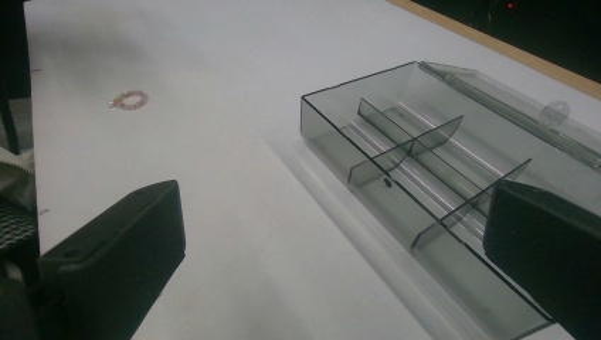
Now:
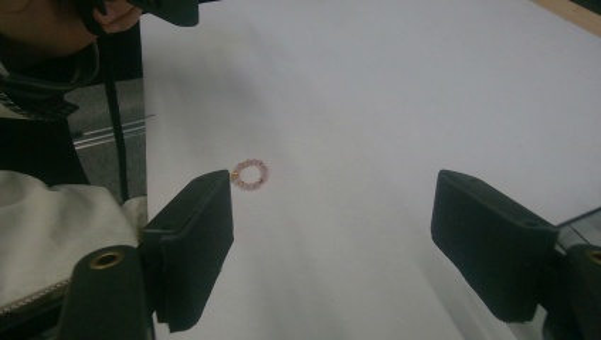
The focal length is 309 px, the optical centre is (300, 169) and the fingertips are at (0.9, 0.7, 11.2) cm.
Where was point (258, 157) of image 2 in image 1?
[140, 89]
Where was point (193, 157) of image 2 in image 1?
[79, 94]
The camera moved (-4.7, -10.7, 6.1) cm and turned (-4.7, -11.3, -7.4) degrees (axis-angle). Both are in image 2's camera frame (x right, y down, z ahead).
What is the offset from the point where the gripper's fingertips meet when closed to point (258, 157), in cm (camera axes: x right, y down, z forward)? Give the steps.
In image 1: (140, 89)
Lens distortion: small
With the camera's turn undone = (140, 89) rotated by (4.7, 11.3, 7.4) degrees = (220, 53)
Disparity in y = 53 − 157 = -104 px
Pixels from centre = 53 − 169 = -116 px
Depth = (focal length × move down − pixels from centre × move ahead) ÷ disparity = (309 × (-10.7) − (-116) × 6.1) ÷ (-104) = (-3306.3 − (-707.6)) ÷ (-104) = -2598.7 ÷ (-104) = 25.0 cm
Right of the camera = (x − centre x) × depth ÷ focal length = (258 − 300) × 25.0 ÷ 309 = -3.4 cm
Down from the camera = (y − centre y) × depth ÷ focal length = (157 − 169) × 25.0 ÷ 309 = -1.0 cm
Offset = (right, down, depth) − fingertips = (-3.4, -1.0, 25.0) − (0.9, 0.7, 11.2) = (-4.3, -1.7, 13.8) cm
Is that point where the fingertips would close? no
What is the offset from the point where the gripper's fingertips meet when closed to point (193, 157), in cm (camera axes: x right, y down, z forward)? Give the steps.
In image 1: (79, 94)
Lens distortion: small
With the camera's turn undone = (79, 94) rotated by (4.7, 11.3, 7.4) degrees = (168, 54)
Disparity in y = 54 − 157 = -103 px
Pixels from centre = 54 − 169 = -115 px
Depth = (focal length × move down − pixels from centre × move ahead) ÷ disparity = (309 × (-10.7) − (-115) × 6.1) ÷ (-103) = (-3306.3 − (-701.5)) ÷ (-103) = -2604.8 ÷ (-103) = 25.3 cm
Right of the camera = (x − centre x) × depth ÷ focal length = (193 − 300) × 25.3 ÷ 309 = -8.8 cm
Down from the camera = (y − centre y) × depth ÷ focal length = (157 − 169) × 25.3 ÷ 309 = -1.0 cm
Offset = (right, down, depth) − fingertips = (-8.8, -1.0, 25.3) − (0.9, 0.7, 11.2) = (-9.7, -1.7, 14.1) cm
Is that point where the fingertips would close? no
